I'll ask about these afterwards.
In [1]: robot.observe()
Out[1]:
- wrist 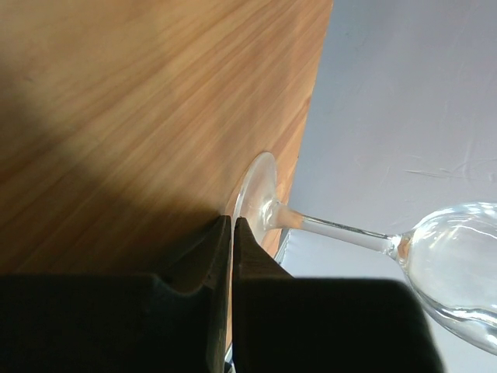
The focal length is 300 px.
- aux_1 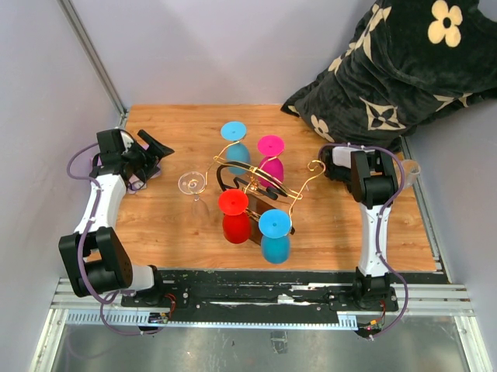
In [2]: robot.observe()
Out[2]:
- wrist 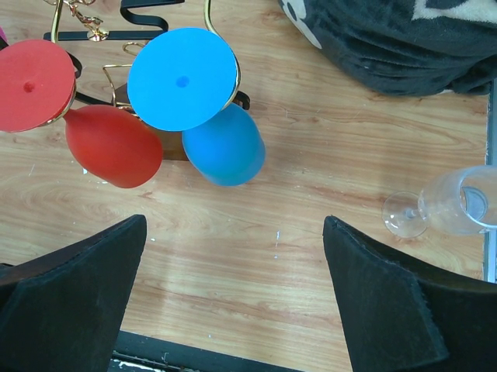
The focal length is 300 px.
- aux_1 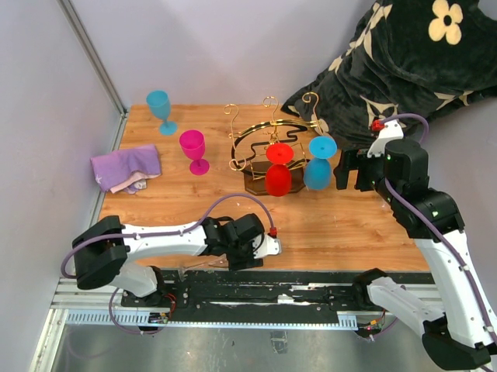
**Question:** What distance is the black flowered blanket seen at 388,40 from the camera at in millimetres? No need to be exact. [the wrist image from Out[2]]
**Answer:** Approximately 338 mm.

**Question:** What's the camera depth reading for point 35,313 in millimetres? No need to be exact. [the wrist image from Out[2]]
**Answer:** About 72 mm from the camera.

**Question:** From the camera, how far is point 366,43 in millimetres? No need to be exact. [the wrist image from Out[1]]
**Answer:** About 254 mm from the camera.

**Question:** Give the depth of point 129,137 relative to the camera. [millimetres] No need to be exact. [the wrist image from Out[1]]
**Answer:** Estimated at 67 mm.

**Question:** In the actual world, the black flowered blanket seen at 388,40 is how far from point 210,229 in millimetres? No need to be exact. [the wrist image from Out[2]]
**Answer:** About 340 mm apart.

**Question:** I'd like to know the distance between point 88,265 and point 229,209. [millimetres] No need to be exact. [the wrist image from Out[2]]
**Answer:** It's about 371 mm.

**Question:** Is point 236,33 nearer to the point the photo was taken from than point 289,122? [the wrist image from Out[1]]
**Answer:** Yes

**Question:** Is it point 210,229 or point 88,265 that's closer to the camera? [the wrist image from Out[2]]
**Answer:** Point 88,265 is nearer.

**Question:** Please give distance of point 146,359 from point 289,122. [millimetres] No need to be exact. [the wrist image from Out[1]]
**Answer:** The distance is about 185 mm.

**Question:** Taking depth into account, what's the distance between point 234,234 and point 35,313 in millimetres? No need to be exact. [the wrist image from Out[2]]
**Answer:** roughly 390 mm

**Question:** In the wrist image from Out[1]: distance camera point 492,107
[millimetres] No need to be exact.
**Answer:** I'd say 235 mm.

